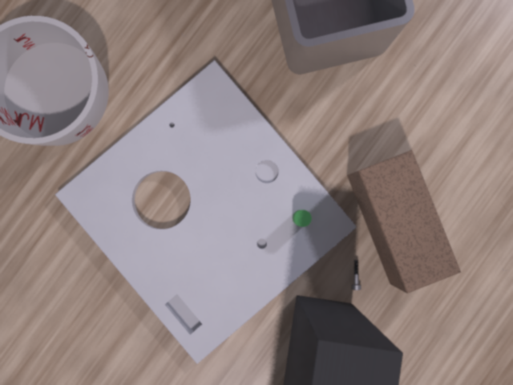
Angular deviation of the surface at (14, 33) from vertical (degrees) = 4°
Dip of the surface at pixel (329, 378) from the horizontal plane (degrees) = 0°
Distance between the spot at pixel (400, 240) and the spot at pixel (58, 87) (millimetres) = 276 mm
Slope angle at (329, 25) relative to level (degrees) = 0°
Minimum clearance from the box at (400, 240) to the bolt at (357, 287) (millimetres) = 15 mm
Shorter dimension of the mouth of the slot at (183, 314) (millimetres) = 12 mm
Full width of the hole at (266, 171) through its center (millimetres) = 18 mm
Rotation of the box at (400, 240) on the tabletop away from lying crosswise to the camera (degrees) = 69°
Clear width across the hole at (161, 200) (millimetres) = 44 mm
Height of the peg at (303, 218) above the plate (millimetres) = 23 mm
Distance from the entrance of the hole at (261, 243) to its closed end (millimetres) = 5 mm
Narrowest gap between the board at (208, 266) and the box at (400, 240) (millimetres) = 8 mm
